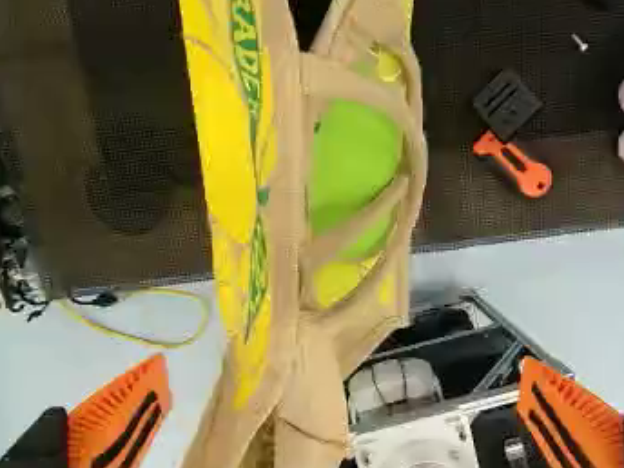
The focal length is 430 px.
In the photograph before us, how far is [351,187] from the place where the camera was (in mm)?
405

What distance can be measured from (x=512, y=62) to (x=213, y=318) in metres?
1.012

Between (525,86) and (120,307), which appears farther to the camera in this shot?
(120,307)

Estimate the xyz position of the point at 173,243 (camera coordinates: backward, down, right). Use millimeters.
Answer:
(-536, 13, -167)

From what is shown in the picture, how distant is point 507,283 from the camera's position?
1.188 meters

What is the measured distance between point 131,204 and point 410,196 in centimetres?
32.6

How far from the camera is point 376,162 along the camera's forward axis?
16.69 inches

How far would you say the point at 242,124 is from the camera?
1.080 ft

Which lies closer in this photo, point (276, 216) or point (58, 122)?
point (276, 216)

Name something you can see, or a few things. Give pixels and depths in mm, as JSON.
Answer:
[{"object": "tan handles", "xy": [405, 195], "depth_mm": 461}]

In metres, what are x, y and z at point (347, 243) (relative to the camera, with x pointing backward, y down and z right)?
(-0.332, 0.008, 0.027)

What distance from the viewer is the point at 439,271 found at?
1.194 metres

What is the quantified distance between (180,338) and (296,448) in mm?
1041

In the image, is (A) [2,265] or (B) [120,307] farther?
(B) [120,307]

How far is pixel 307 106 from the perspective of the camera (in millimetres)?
240

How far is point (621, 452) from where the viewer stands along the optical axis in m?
0.111

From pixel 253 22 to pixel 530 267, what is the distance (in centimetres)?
113.9

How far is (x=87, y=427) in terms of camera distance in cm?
13.1
